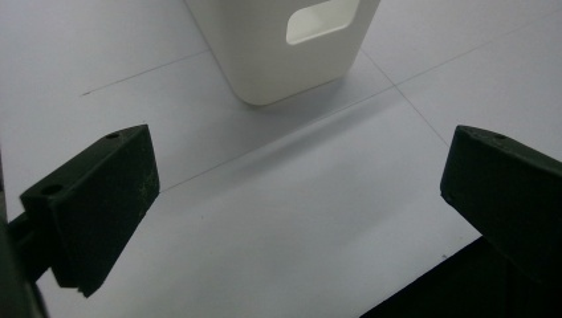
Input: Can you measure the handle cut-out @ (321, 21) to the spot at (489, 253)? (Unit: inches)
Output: 7.5 inches
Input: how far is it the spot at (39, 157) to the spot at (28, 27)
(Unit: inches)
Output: 4.8 inches
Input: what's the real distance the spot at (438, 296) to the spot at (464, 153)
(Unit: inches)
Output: 3.7 inches
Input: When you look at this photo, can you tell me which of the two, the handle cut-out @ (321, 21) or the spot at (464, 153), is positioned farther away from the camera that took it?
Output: The handle cut-out @ (321, 21)
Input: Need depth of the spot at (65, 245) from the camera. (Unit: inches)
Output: 2.1 inches
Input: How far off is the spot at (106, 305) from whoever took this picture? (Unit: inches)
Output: 5.3 inches
